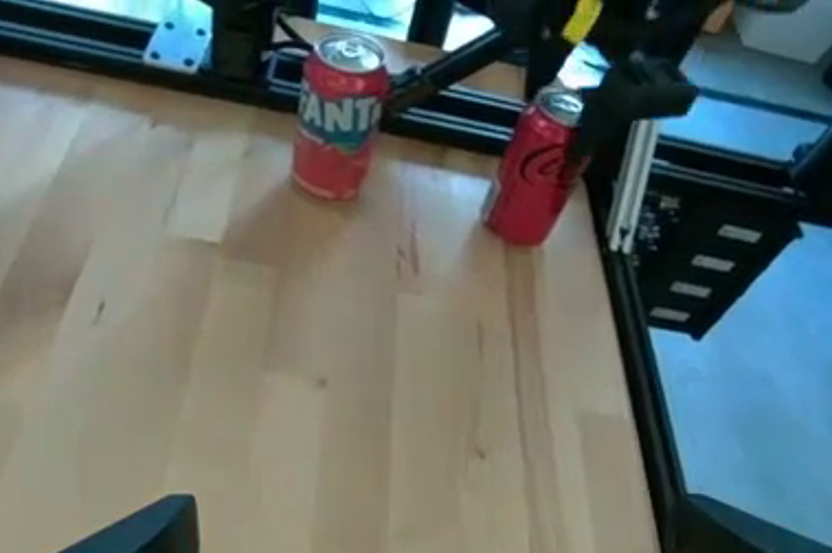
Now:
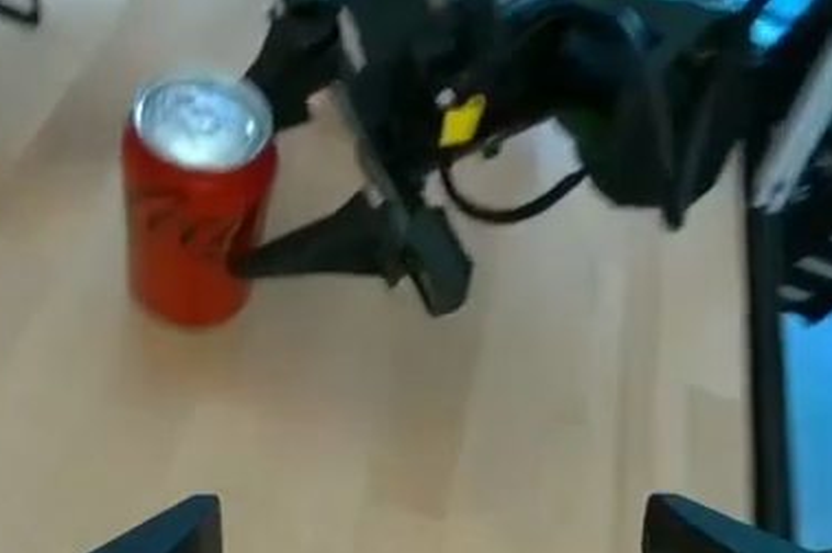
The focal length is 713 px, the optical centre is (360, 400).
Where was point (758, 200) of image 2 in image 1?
[612, 245]
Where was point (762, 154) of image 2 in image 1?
[609, 208]
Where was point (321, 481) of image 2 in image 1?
[275, 547]
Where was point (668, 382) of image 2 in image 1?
[559, 411]
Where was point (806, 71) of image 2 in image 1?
[623, 138]
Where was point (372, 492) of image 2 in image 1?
[319, 548]
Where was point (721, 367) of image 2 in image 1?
[602, 390]
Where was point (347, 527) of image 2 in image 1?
out of view
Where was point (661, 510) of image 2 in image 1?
on the gripper
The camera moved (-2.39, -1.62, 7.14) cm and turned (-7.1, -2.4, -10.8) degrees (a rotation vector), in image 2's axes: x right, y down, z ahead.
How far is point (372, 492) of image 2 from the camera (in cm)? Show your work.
Same point in image 1: (319, 548)
Lens distortion: small
Without the rotation = (319, 548) rotated by (7.1, 2.4, 10.8) degrees = (331, 451)
Disparity in x = 331 − 372 = -41 px
Pixels from centre = 331 − 360 = -29 px
Depth = (focal length × move right − pixels from centre × move ahead) / disparity = (713 × (-2.39) − (-29) × 7.14) / (-41) = (-1704.07 − (-207.06)) / (-41) = -1497.01 / (-41) = 36.5 cm
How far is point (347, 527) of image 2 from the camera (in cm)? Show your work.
Same point in image 1: out of view, so can't triangulate
Estimated depth ≈ 35.5 cm
